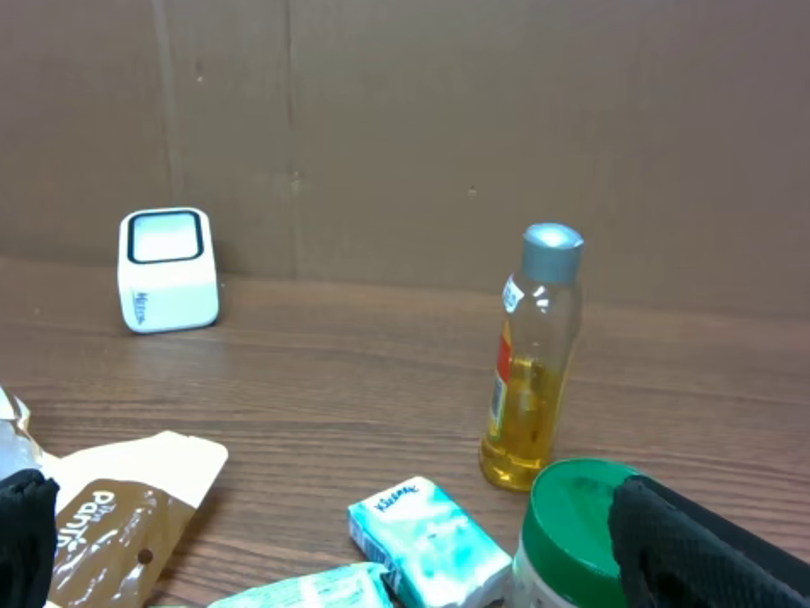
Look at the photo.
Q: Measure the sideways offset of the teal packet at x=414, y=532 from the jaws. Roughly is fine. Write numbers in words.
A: three centimetres right
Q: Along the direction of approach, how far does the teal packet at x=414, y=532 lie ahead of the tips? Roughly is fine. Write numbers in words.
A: fourteen centimetres
